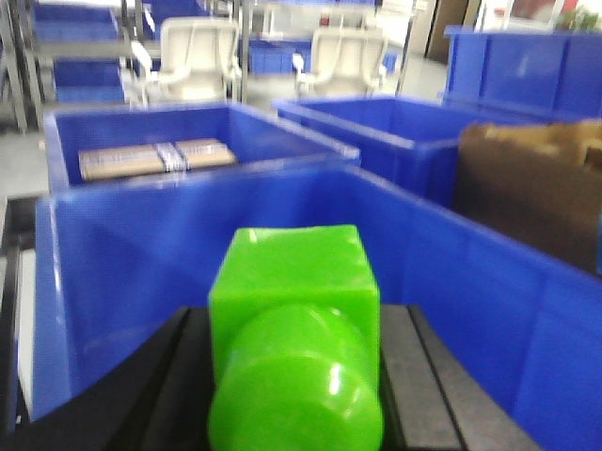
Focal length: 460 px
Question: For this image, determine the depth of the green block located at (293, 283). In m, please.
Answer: 0.090 m

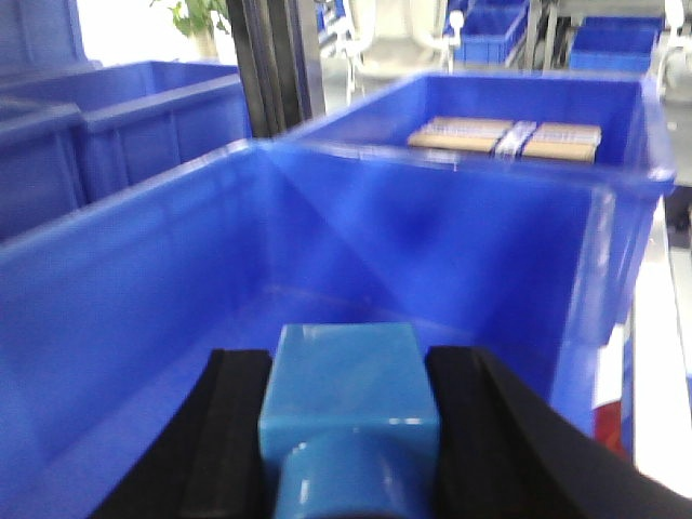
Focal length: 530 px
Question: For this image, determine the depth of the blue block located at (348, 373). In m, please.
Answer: 0.096 m

